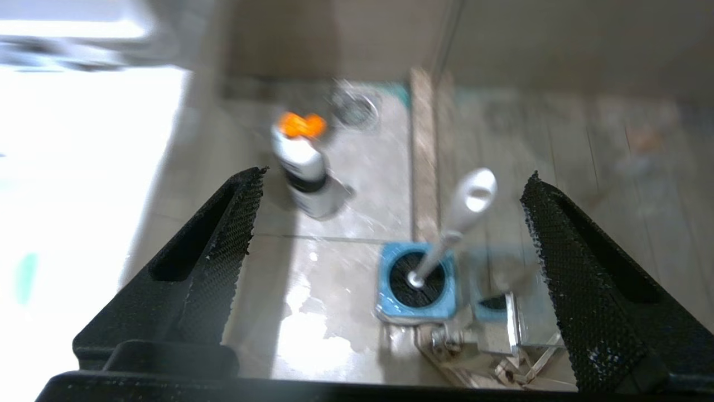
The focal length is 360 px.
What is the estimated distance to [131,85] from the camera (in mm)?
292

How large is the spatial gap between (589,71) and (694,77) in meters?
0.207

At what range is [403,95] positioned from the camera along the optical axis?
0.799 meters

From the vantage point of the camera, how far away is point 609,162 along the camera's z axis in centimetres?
71.9

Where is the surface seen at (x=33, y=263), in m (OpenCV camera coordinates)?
(-0.224, 0.044, 0.246)

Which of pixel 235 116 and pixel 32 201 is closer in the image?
pixel 32 201

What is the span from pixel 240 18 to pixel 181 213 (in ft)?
1.585

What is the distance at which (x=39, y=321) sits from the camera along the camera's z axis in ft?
0.771

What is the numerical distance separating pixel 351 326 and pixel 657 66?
2.452 ft

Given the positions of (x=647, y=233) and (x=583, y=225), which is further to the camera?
(x=647, y=233)

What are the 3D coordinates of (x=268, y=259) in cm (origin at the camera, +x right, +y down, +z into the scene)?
(-16.7, 11.0, 66.4)

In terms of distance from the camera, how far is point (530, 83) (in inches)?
29.07

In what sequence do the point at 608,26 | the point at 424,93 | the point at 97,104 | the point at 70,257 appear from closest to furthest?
the point at 70,257 < the point at 97,104 < the point at 608,26 < the point at 424,93

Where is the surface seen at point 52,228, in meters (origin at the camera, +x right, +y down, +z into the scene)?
(-0.218, 0.020, 0.254)

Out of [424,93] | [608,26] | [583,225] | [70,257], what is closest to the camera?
[583,225]

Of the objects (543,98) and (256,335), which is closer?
(256,335)

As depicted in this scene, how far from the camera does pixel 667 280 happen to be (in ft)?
2.104

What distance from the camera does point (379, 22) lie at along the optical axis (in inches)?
25.31

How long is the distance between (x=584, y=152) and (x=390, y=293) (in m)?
0.532

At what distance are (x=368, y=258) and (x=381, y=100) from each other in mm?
355

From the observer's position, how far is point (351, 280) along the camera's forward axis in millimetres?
647

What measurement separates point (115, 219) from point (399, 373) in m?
0.491

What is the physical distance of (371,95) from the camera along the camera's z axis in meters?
0.800
